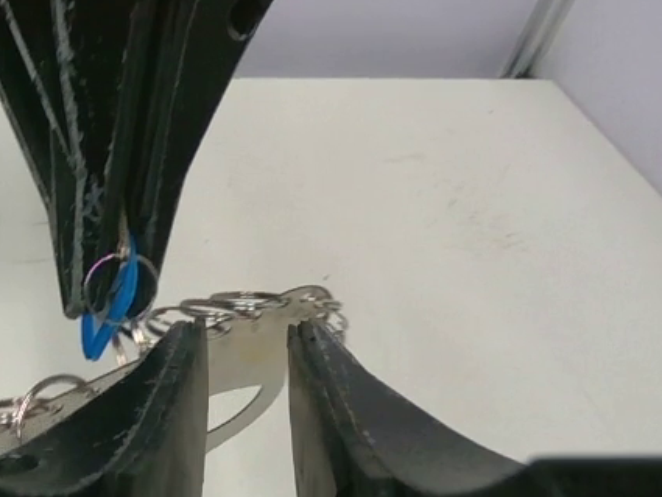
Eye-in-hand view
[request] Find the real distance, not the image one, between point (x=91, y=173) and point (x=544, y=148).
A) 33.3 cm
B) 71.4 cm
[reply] B) 71.4 cm
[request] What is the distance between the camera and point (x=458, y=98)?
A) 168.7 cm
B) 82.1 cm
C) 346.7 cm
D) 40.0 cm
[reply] B) 82.1 cm
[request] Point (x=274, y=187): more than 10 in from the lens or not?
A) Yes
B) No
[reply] A) Yes
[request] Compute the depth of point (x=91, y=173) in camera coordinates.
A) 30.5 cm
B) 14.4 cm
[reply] B) 14.4 cm
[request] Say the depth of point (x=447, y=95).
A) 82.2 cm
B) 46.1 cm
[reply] A) 82.2 cm
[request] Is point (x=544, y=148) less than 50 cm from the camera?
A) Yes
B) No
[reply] B) No
